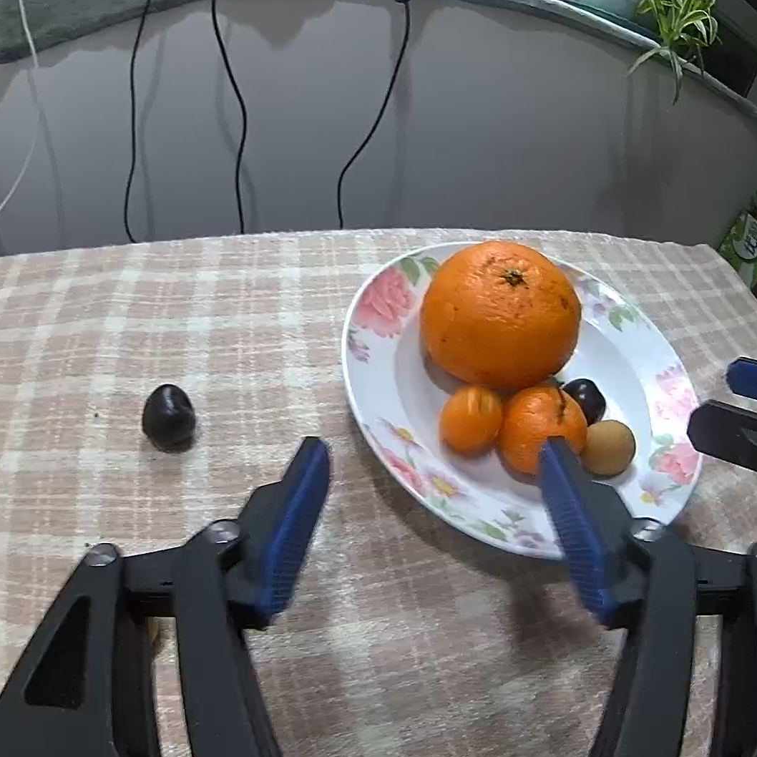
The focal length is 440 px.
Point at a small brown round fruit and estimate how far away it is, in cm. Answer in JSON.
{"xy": [608, 451], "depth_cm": 17.4}
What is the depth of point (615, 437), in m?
0.176
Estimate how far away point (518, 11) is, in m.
0.349
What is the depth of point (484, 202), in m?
0.526
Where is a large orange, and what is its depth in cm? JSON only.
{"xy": [501, 313], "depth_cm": 17.2}
